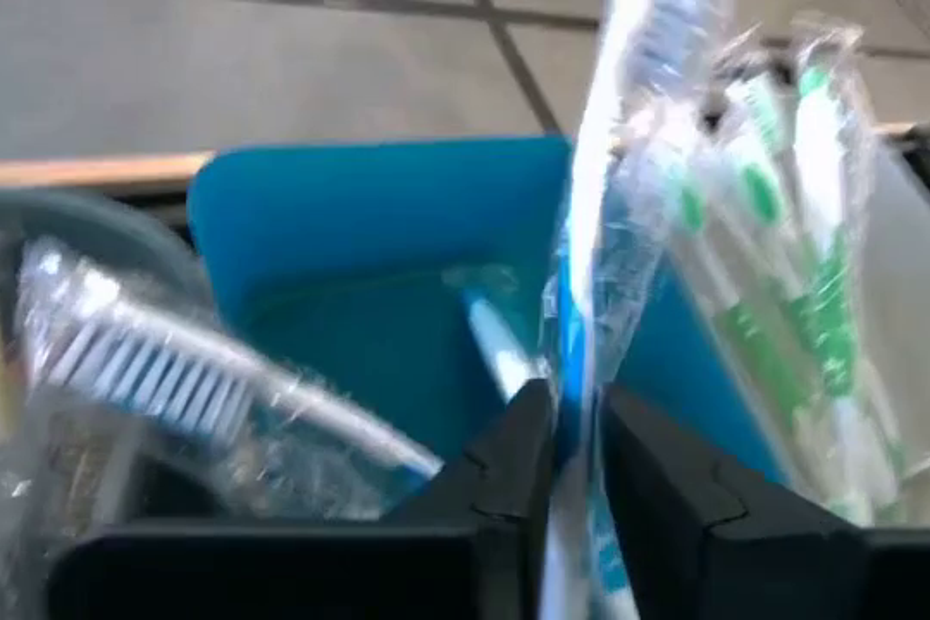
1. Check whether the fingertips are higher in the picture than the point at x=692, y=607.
Yep
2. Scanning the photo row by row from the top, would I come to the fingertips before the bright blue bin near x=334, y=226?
Nope
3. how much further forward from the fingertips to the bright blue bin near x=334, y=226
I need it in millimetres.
Approximately 73 millimetres
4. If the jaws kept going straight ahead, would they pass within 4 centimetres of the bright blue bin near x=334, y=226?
Nope
